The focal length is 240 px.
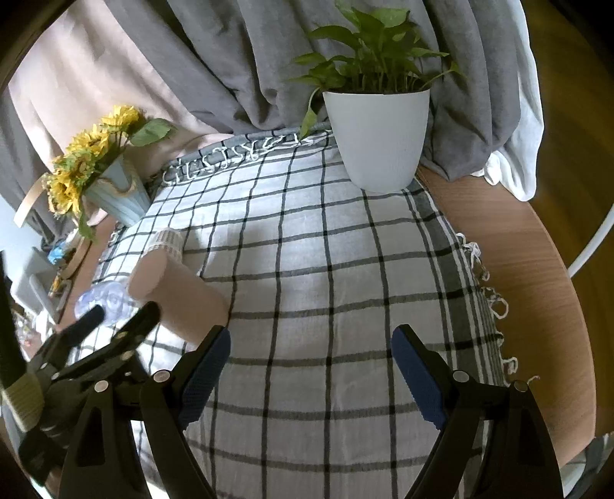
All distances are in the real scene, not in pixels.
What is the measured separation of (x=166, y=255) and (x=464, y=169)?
41.4 centimetres

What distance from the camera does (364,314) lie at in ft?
0.74

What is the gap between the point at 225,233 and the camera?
1.109 feet

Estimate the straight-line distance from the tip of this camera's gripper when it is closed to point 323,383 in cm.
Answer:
9.9

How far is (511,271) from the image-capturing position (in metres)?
0.21

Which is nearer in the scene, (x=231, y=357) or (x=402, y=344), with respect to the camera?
(x=402, y=344)

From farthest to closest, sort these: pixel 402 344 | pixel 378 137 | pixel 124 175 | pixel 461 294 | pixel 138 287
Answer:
pixel 124 175
pixel 378 137
pixel 461 294
pixel 138 287
pixel 402 344

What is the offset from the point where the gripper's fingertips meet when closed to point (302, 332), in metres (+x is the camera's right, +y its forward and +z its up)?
(-0.009, 0.100, -0.032)

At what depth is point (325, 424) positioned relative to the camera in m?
0.17

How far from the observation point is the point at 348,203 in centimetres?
31.9

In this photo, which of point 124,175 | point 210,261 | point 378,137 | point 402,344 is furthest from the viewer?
point 124,175

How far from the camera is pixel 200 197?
0.42 metres

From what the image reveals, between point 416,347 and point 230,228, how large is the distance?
318mm

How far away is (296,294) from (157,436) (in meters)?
0.22

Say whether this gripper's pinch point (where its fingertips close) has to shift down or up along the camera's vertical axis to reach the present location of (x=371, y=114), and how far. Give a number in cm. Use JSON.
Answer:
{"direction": "up", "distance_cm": 19.9}

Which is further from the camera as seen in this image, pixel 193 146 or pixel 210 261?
pixel 193 146

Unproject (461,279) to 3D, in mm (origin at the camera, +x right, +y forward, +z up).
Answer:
(162, 215, -17)

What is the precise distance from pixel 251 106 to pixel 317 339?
0.43 metres

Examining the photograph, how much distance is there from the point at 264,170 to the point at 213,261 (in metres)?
0.21

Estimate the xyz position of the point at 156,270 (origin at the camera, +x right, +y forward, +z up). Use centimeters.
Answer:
(-13.6, 17.7, -0.6)

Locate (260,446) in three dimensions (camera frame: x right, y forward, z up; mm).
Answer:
(-46, 167, -170)

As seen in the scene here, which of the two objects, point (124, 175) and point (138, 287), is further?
point (124, 175)

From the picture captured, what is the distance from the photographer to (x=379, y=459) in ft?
0.47

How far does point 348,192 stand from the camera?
0.33m

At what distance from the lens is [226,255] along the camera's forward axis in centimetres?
31.2

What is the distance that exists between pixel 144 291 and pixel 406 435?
25.7 cm

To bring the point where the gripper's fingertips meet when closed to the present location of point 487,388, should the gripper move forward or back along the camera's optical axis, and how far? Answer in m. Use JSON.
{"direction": "back", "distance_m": 0.071}
